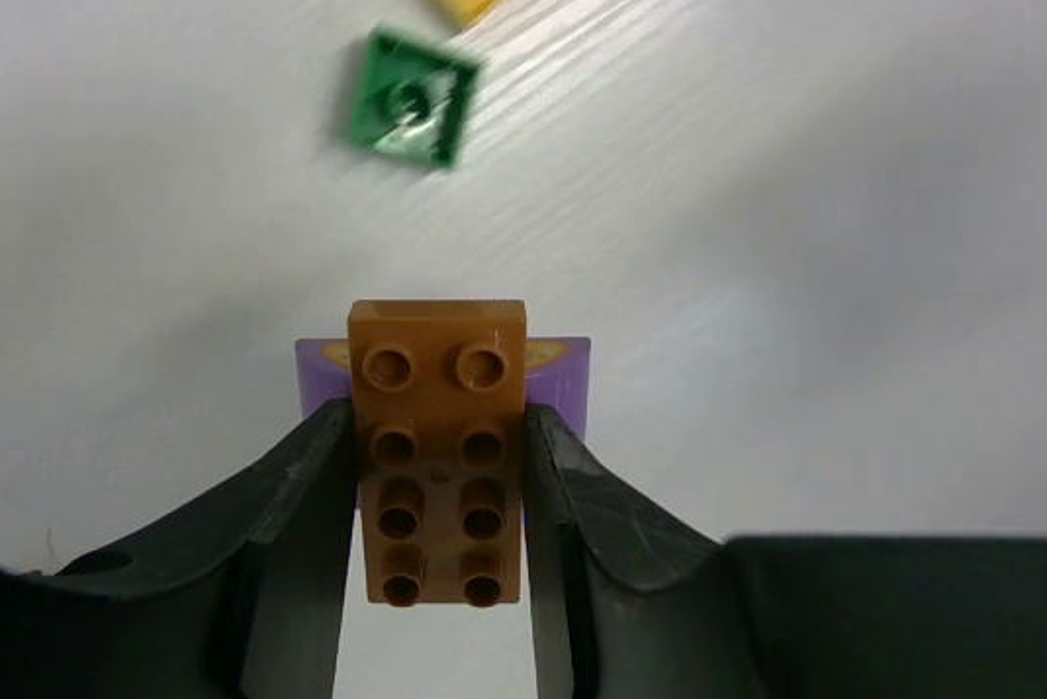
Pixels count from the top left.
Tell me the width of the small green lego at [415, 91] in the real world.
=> 30 mm.
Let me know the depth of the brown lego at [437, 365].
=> 135 mm.
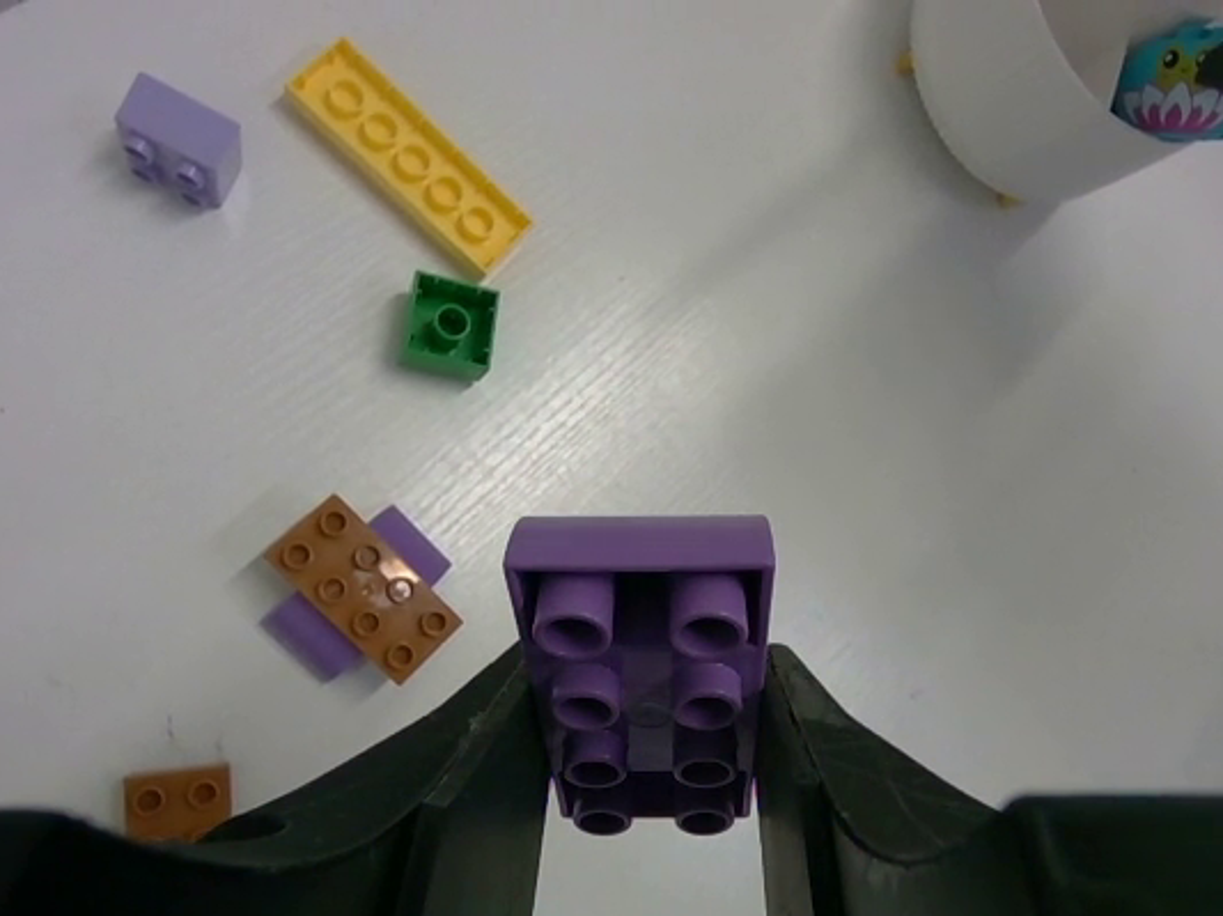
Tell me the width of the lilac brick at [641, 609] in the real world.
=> 30 mm.
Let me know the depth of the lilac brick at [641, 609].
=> 113 mm.
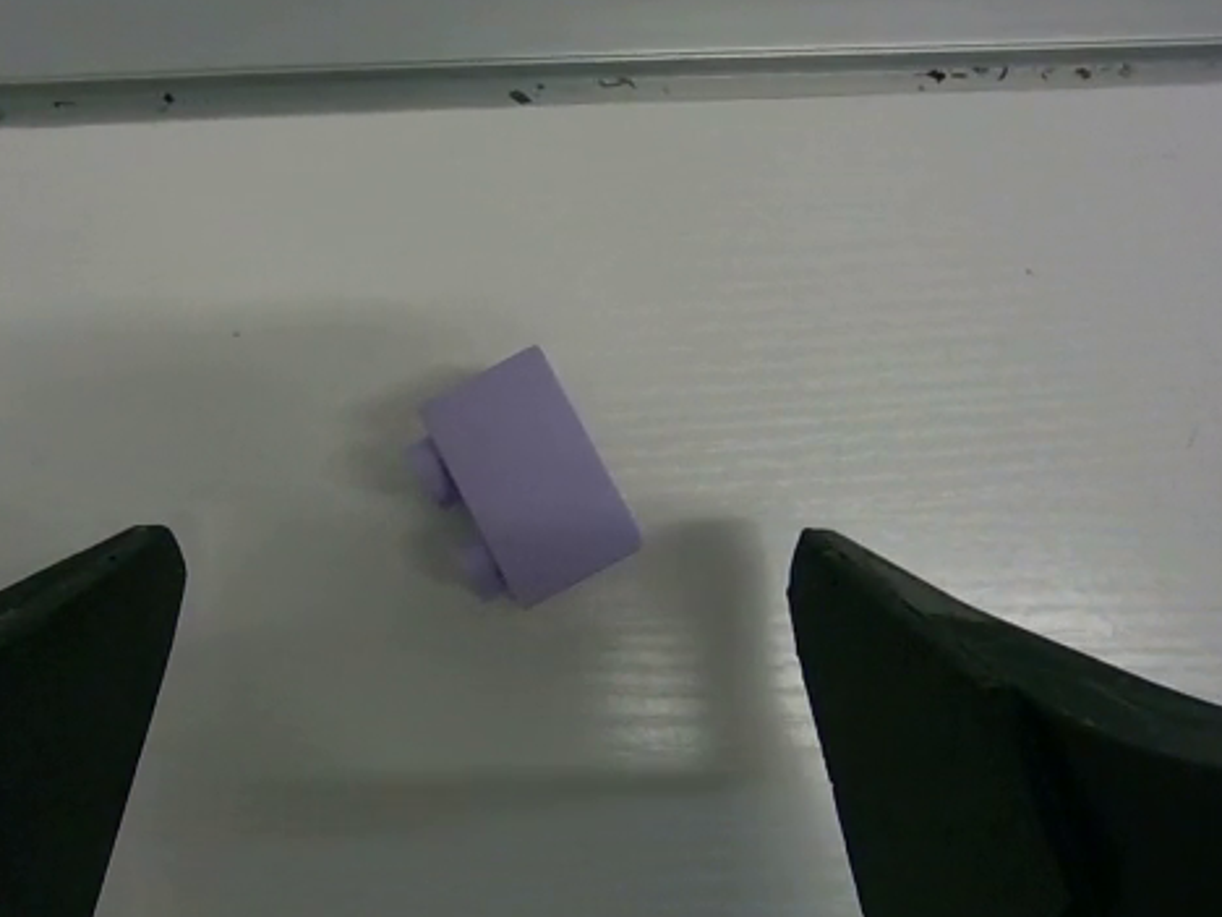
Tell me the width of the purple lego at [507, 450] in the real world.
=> 19 mm.
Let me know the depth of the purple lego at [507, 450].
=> 137 mm.
